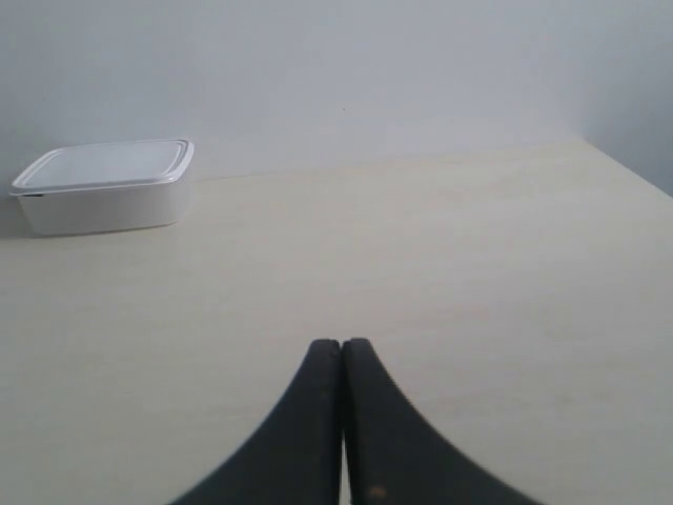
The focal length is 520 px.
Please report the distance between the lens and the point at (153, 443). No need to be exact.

about 337 millimeters

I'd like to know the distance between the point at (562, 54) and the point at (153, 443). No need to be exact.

about 614 millimeters

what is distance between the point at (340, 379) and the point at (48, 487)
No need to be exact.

about 304 millimeters

